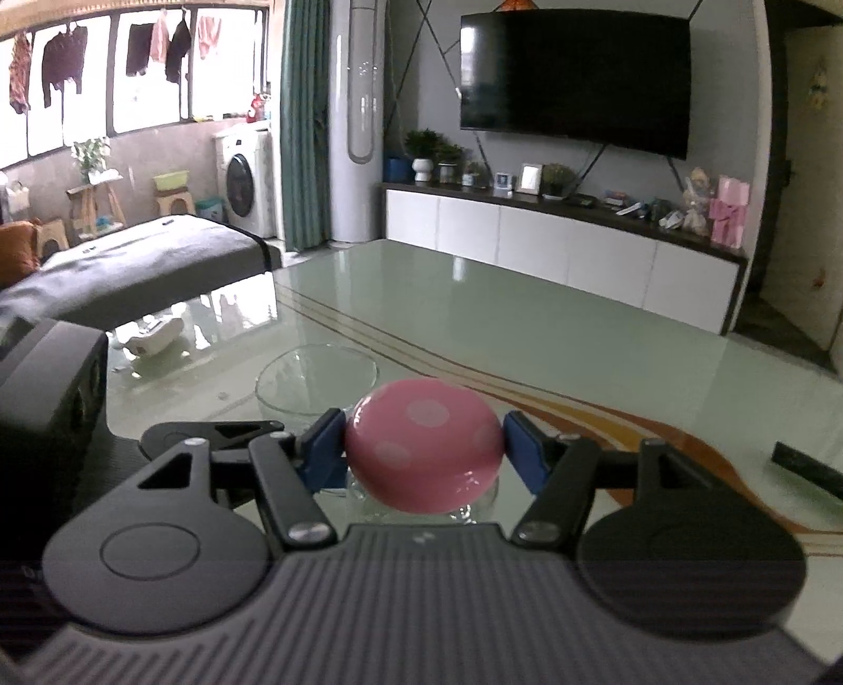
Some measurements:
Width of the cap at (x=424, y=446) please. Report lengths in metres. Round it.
0.05 m
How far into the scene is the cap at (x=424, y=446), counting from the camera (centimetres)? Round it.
12 cm
